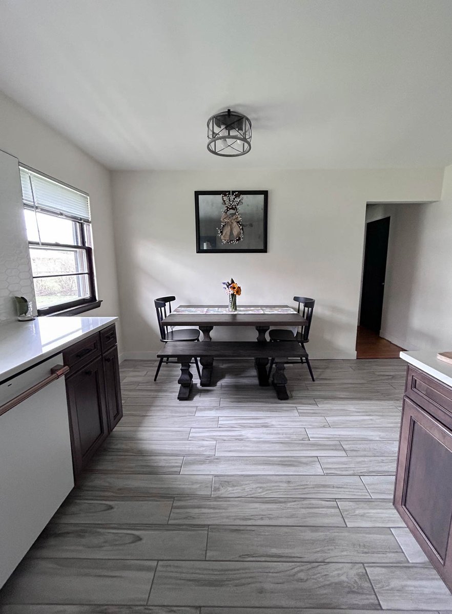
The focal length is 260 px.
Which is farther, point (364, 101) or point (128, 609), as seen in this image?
point (364, 101)

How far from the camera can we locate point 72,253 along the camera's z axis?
2764 millimetres

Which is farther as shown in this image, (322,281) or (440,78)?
(322,281)

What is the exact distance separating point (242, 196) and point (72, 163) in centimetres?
194

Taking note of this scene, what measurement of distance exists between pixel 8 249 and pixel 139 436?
5.60ft

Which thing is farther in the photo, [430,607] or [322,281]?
[322,281]

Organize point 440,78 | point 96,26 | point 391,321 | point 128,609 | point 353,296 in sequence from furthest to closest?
point 391,321 → point 353,296 → point 440,78 → point 96,26 → point 128,609

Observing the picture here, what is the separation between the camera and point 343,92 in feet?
6.06

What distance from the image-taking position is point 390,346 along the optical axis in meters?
4.17

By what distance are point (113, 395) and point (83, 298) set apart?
4.71ft

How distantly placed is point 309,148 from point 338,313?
6.90 feet

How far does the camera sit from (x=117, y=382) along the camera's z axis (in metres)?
2.06

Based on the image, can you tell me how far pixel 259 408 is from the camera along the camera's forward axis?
96.7 inches

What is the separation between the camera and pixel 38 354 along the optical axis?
121 centimetres

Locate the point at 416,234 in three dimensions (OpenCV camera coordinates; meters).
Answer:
(2.82, -1.08, 3.81)

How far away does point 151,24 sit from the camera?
1320 mm

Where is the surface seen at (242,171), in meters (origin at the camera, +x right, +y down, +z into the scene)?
(0.21, -1.76, 3.35)

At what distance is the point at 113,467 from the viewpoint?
1740mm

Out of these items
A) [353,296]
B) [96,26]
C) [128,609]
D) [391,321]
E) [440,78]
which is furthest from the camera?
[391,321]

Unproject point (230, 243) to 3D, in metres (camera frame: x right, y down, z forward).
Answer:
(0.07, -0.86, 3.48)

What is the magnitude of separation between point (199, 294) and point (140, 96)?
87.7 inches

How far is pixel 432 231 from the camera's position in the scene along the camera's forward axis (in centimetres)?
352

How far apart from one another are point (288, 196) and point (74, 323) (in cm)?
294
